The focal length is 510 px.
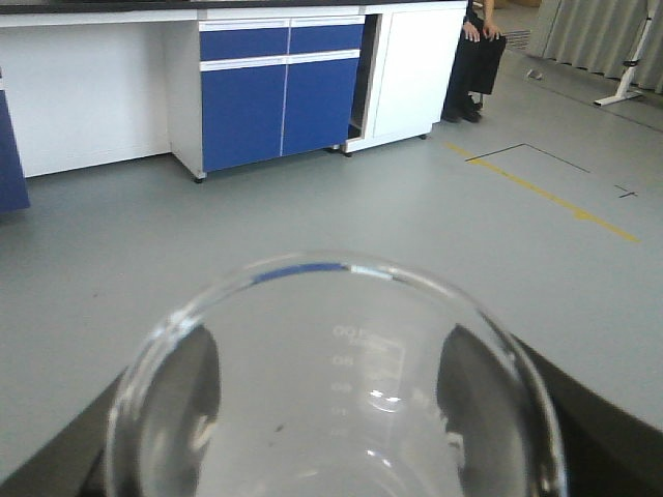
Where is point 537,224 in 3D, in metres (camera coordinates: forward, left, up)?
(2.298, -0.920, 0.036)

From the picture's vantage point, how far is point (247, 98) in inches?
85.15

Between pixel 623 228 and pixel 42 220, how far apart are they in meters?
2.441

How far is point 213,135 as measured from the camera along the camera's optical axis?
2.153 meters

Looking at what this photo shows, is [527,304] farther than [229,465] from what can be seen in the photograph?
Yes

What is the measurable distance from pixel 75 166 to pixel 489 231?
181.4 centimetres

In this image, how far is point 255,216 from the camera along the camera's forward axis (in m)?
2.116

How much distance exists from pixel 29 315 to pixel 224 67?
112.8cm

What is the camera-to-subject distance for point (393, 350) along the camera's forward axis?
0.359 feet

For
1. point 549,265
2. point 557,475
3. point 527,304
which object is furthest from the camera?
point 549,265

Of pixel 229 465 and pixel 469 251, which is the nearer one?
pixel 229 465

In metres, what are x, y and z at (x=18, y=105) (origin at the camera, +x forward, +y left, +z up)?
(1.995, 1.204, 0.491)

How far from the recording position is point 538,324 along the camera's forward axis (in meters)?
1.735

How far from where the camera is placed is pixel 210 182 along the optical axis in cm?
231.8

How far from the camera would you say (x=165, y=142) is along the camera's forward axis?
242.7 cm

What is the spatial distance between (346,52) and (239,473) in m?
2.407

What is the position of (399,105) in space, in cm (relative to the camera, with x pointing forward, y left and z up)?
(272.7, -36.4, 67.6)

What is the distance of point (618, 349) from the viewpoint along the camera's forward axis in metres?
1.676

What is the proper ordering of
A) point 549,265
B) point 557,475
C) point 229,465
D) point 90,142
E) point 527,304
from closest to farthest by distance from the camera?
point 557,475 < point 229,465 < point 527,304 < point 549,265 < point 90,142

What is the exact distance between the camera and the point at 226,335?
114 millimetres

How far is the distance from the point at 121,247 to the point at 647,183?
2638 mm

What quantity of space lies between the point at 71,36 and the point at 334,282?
225.4cm

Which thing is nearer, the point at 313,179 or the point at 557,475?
the point at 557,475
